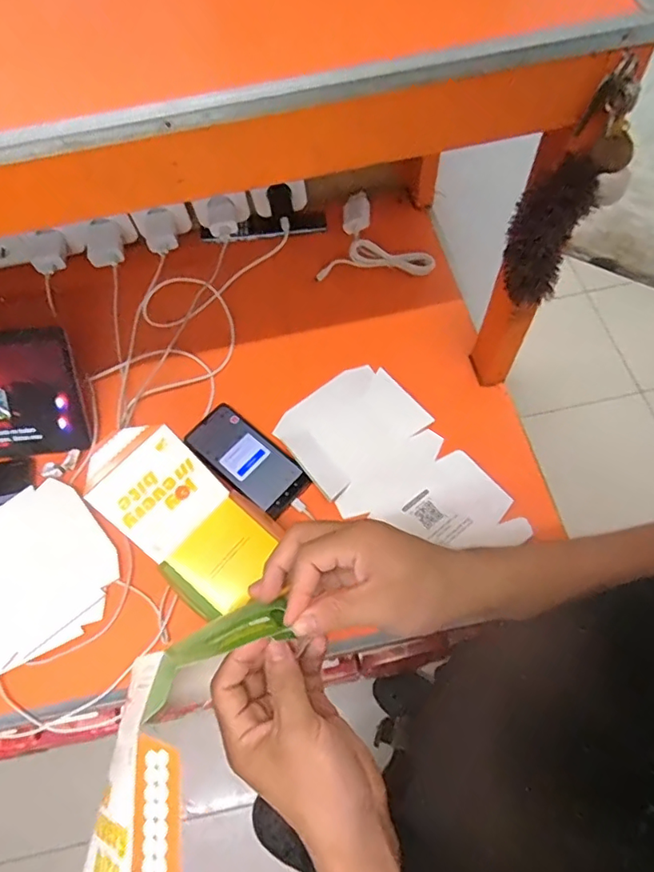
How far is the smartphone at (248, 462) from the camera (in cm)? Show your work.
Edges: (200, 422), (294, 500)
Real size across the line of sight: about 15.9 cm
Size in the image = sqrt((294 - 200)^2 + (500 - 422)^2) = 122 px
Focal length: about 530 px
Depth = focal length * real size / size in the image = 530 * 15.9 / 122 = 69.1 cm
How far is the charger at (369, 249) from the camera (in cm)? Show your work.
Edges: (320, 270), (433, 269)
Real size across the line of sight: about 17.9 cm
Size in the image = sqrt((433 - 320)^2 + (270 - 269)^2) = 113 px
Depth = focal length * real size / size in the image = 530 * 17.9 / 113 = 84.0 cm
